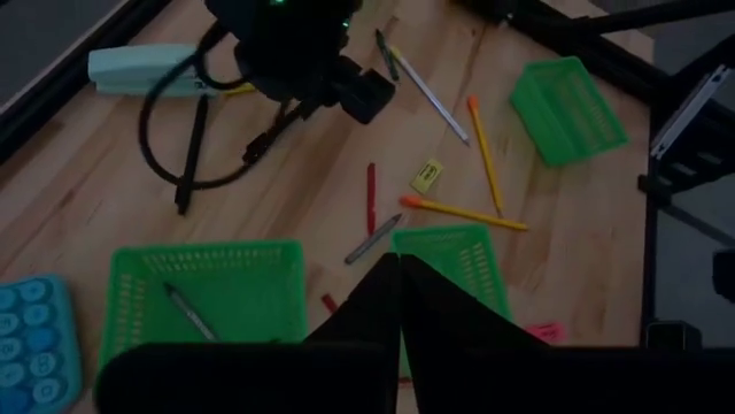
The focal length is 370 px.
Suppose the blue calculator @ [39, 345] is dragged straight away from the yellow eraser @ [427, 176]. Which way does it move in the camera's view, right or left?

Left

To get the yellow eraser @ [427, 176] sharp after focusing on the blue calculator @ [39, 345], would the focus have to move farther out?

Yes

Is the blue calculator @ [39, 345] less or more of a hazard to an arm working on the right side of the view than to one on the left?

Less

